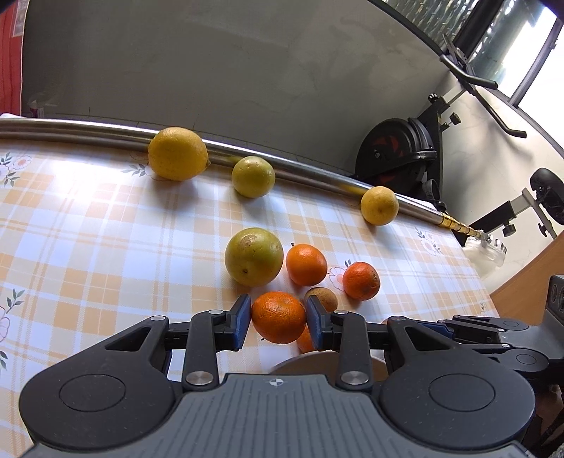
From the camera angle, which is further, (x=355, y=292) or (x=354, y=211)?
(x=354, y=211)

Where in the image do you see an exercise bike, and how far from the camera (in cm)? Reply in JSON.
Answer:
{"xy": [398, 152], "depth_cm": 110.7}

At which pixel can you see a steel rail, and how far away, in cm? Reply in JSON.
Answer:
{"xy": [71, 127], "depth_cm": 21.9}

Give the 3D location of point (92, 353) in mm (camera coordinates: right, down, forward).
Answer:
(-57, 35, 60)

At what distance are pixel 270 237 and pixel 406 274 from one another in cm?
22.2

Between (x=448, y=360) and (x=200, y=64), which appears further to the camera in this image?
(x=200, y=64)

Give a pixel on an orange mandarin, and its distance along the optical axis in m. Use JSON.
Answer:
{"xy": [279, 317], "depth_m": 0.129}

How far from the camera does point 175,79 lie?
3.312ft

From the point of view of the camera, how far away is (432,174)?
0.960 metres

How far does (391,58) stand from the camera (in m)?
1.047

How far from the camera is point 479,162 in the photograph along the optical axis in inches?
38.10

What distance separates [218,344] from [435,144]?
1.196 metres

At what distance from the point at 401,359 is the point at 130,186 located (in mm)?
263

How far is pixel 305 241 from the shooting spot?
28.5 cm

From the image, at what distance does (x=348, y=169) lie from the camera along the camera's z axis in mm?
1605

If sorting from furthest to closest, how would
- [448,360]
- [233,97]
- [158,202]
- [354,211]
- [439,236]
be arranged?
[233,97] > [439,236] > [354,211] > [158,202] > [448,360]

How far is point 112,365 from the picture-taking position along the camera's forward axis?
5.8 centimetres

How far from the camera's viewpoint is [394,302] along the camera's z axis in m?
0.279

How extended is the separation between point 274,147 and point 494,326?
1.390m

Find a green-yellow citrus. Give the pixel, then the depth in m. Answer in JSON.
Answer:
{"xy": [254, 255], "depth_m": 0.192}

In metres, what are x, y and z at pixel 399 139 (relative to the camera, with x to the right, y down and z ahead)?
(0.586, -0.472, 1.106)
